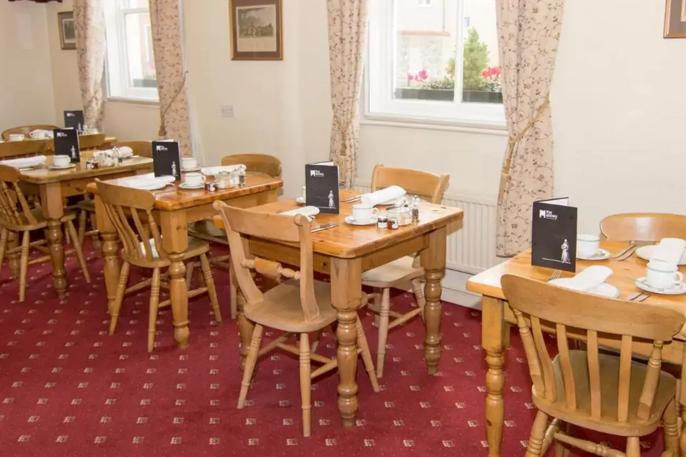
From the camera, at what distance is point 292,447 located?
2797 millimetres

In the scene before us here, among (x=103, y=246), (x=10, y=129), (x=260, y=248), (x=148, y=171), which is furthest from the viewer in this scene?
(x=10, y=129)

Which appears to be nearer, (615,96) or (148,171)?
(615,96)

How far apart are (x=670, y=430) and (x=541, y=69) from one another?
1976mm

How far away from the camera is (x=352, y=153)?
451 centimetres

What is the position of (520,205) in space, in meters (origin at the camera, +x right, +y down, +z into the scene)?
(1.00, -0.13, 3.69)

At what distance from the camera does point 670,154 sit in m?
3.25

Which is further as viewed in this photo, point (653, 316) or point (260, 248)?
point (260, 248)

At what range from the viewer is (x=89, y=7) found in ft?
20.4

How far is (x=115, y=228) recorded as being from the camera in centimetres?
391

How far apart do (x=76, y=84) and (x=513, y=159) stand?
4992 mm

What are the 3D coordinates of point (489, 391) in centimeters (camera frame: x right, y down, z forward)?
(52, 57, 233)

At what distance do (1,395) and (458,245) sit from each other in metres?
2.60

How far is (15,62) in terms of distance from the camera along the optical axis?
6.82m

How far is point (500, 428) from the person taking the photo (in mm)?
2387

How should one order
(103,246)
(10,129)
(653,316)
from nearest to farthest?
(653,316), (103,246), (10,129)

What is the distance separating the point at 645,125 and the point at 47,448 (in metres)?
3.15

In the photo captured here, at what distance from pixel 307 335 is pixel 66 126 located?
4381 mm

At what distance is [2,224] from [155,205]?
1.67 m

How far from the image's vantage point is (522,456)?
2680 millimetres

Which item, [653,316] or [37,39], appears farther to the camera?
[37,39]

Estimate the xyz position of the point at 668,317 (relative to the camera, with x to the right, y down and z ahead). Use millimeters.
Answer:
(848, 232, 1704)

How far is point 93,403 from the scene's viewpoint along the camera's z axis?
320 cm
